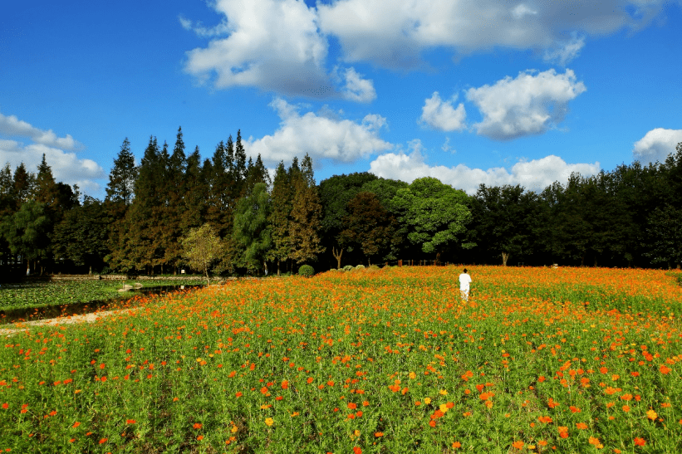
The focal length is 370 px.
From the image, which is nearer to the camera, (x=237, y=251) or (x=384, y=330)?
(x=384, y=330)

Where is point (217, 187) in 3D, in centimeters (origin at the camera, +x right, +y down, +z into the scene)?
(-1717, -541, 5174)

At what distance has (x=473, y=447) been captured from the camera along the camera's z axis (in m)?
4.70

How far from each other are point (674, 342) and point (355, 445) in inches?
315

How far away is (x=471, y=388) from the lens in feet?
20.2

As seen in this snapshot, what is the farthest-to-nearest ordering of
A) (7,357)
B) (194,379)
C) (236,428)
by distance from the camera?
(7,357)
(194,379)
(236,428)

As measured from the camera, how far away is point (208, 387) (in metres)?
7.11

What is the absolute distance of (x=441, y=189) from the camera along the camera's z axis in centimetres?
5239

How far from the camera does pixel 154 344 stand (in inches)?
386

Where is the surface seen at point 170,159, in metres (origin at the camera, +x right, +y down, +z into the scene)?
(-26.48, -10.46, 57.96)

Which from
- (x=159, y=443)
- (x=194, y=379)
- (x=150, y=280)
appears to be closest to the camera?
(x=159, y=443)

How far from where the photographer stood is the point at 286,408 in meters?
5.24

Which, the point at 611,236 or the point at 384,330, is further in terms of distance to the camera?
the point at 611,236

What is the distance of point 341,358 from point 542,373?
3.79 m

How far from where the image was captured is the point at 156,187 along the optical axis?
5108 centimetres

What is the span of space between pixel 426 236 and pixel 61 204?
56.1 meters

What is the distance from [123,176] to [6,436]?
6082 cm

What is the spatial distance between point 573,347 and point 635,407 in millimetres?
3380

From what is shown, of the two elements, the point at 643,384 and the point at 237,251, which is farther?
the point at 237,251

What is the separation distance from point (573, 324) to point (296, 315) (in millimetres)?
7618

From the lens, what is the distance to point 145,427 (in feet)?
18.0

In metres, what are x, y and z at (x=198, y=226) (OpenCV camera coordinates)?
(-18.72, -0.11, 48.88)

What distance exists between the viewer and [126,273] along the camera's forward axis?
165 ft
